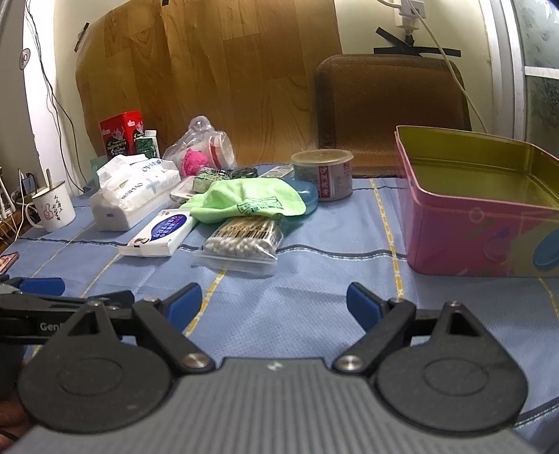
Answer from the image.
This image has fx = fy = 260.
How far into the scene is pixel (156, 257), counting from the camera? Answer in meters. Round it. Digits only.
0.27

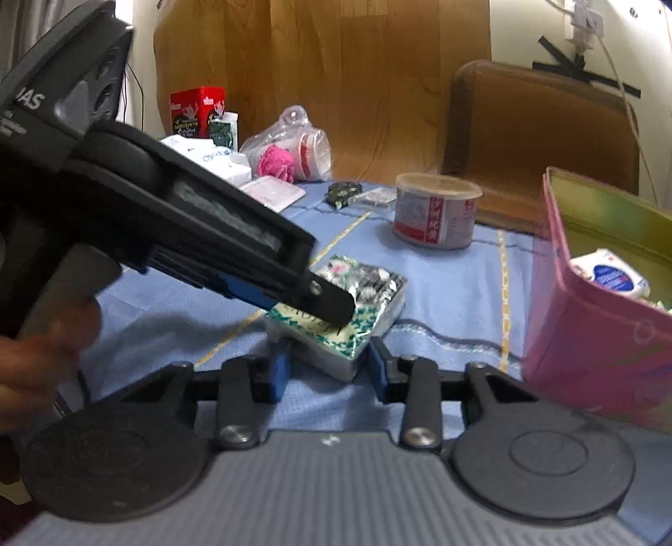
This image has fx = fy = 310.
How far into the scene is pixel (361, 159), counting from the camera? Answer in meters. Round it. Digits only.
0.54

